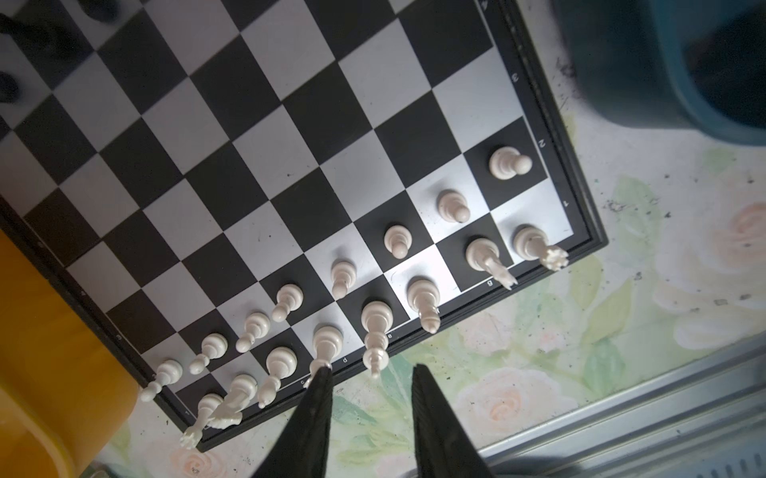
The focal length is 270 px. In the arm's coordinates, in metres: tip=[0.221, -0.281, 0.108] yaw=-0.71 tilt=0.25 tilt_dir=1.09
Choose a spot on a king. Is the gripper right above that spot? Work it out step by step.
King: pixel (375, 318)
Where the gripper would land: (377, 287)
Error right in the picture ≈ 0.000 m
Error up in the picture ≈ -0.013 m
Picture right, in the arm's axes = (cos(yaw), sin(yaw)) = (cos(-0.71), sin(-0.71)) = (0.758, -0.652)
Picture up, in the arm's axes = (-sin(yaw), cos(yaw)) = (0.652, 0.758)
Move = error right × picture right + error up × picture up = 0.000 × (0.758, -0.652) + (-0.013) × (0.652, 0.758) = (-0.008, -0.010) m
Goal = tip + move = (0.221, -0.281) + (-0.008, -0.010) = (0.213, -0.291) m
Distance to move = √((-0.008)² + (-0.010)²) = 0.013 m
Lined up (within 0.02 m)? 0.013 < 0.02, so yes
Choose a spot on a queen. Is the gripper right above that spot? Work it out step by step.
Queen: pixel (327, 341)
Where the gripper would land: (377, 287)
Error right in the picture ≈ -0.031 m
Error up in the picture ≈ -0.031 m
Picture right, in the arm's axes = (cos(yaw), sin(yaw)) = (cos(-0.71), sin(-0.71)) = (0.758, -0.652)
Picture up, in the arm's axes = (-sin(yaw), cos(yaw)) = (0.652, 0.758)
Move = error right × picture right + error up × picture up = -0.031 × (0.758, -0.652) + (-0.031) × (0.652, 0.758) = (-0.044, -0.003) m
Goal = tip + move = (0.221, -0.281) + (-0.044, -0.003) = (0.177, -0.284) m
Distance to move = √((-0.044)² + (-0.003)²) = 0.044 m
Lined up (within 0.02 m)? 0.044 ≥ 0.02, so no
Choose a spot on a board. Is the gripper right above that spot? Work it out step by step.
Board: pixel (265, 136)
Where the gripper would land: (377, 287)
Error right in the picture ≈ -0.062 m
Error up in the picture ≈ 0.085 m
Picture right, in the arm's axes = (cos(yaw), sin(yaw)) = (cos(-0.71), sin(-0.71)) = (0.758, -0.652)
Picture up, in the arm's axes = (-sin(yaw), cos(yaw)) = (0.652, 0.758)
Move = error right × picture right + error up × picture up = -0.062 × (0.758, -0.652) + 0.085 × (0.652, 0.758) = (0.008, 0.105) m
Goal = tip + move = (0.221, -0.281) + (0.008, 0.105) = (0.229, -0.176) m
Distance to move = √(0.008² + 0.105²) = 0.105 m
Lined up (within 0.02 m)? 0.105 ≥ 0.02, so no
